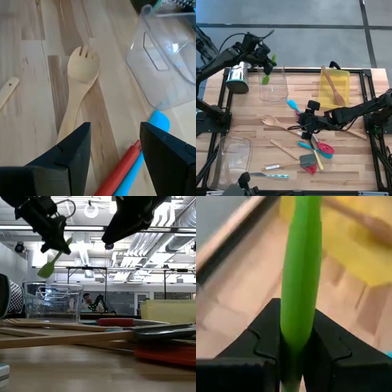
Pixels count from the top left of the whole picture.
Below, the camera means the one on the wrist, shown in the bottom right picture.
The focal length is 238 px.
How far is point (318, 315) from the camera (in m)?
0.09
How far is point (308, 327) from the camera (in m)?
0.07
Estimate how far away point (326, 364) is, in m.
0.06
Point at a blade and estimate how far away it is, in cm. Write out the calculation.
Location: (302, 234)
Endpoints: (282, 280), (318, 283)
Size in pixels = √((318 - 282)² + (283 - 280)²) = 36 px
Physical size ≈ 1.0 cm
Distance = focal length × physical size / size in pixels = 238 × 1.0 / 36 = 6.6 cm
